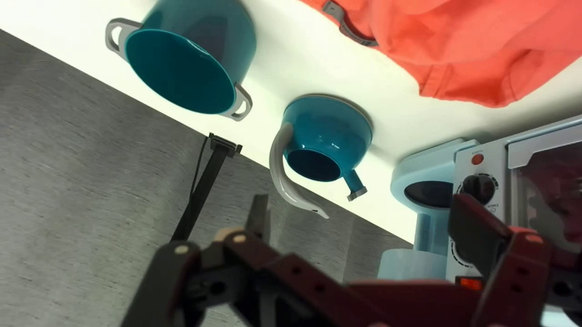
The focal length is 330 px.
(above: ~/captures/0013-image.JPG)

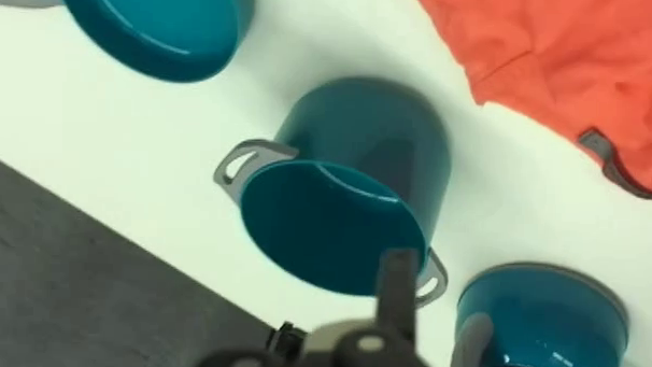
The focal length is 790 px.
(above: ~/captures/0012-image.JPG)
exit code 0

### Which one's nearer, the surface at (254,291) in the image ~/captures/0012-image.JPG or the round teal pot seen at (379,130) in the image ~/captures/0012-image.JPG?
round teal pot seen at (379,130) in the image ~/captures/0012-image.JPG

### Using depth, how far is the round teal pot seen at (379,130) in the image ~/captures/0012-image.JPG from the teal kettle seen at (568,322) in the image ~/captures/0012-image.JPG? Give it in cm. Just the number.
19.4

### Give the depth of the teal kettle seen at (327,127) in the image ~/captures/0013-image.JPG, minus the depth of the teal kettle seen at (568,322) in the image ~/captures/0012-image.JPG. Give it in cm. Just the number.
-11.4

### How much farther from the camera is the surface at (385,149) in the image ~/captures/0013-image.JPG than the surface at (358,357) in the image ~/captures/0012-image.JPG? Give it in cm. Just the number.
36.7

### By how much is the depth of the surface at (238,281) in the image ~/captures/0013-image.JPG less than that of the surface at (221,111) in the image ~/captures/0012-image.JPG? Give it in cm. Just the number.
42.7

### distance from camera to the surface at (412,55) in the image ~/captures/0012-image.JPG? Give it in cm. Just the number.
45.2

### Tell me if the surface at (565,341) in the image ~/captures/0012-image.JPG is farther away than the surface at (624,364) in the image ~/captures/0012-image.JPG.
no

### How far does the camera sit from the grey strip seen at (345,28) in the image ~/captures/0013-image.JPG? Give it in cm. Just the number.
31.4

